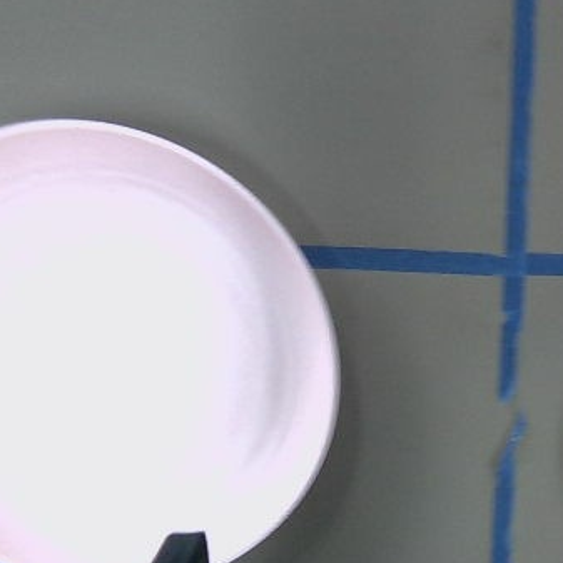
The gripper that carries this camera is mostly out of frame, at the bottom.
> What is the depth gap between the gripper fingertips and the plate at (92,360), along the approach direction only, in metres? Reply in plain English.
The plate at (92,360) is 0.182 meters ahead.
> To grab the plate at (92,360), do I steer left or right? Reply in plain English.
Left!
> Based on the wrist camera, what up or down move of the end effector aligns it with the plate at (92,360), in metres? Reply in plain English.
Should be 0.003 meters up.
